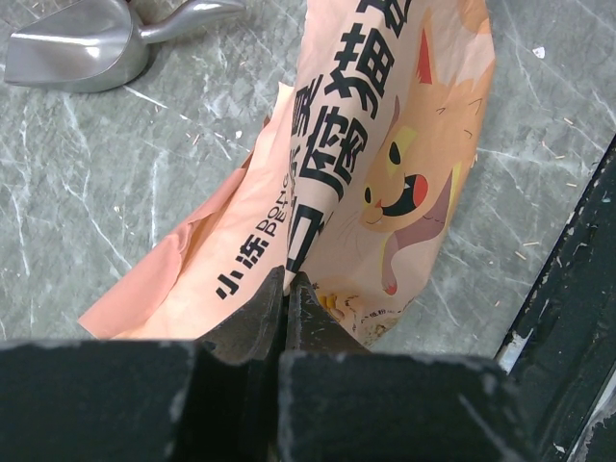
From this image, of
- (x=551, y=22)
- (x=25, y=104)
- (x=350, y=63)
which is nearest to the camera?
(x=350, y=63)

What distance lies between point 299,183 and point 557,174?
9.18 inches

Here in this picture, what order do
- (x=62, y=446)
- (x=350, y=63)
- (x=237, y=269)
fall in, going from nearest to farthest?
(x=62, y=446), (x=350, y=63), (x=237, y=269)

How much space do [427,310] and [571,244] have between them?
0.11 m

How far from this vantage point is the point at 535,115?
0.910 feet

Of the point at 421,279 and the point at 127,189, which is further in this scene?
the point at 127,189

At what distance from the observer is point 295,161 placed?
5.11 inches

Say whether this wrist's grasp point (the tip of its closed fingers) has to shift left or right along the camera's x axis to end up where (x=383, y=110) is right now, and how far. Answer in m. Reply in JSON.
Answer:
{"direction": "right", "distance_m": 0.034}

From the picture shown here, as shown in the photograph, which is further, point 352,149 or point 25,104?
point 25,104

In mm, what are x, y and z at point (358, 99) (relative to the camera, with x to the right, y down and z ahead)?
(17, -45, 126)

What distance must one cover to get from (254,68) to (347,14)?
0.22m

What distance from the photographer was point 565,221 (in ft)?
0.86

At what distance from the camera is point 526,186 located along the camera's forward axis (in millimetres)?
270

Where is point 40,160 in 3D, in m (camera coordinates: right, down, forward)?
(-0.254, -0.070, 0.356)

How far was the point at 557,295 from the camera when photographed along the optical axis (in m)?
0.25

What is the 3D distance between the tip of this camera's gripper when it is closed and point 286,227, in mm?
35

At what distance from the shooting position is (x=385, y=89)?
13.7 cm

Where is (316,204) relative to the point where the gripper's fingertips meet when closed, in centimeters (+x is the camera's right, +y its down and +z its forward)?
(0.9, -2.7, -2.7)

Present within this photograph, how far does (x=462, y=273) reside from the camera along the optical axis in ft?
0.88

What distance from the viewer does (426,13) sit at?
0.508ft

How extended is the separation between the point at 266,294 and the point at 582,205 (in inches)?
10.07

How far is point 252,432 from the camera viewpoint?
0.07 metres

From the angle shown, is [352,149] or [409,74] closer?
[352,149]

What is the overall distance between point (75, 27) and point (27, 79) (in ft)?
0.22

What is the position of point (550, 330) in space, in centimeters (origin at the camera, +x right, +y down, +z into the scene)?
(16.4, 6.6, 25.1)

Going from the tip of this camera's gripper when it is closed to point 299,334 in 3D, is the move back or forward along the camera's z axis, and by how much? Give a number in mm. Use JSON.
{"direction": "back", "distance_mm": 66}

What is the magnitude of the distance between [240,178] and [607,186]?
9.90 inches
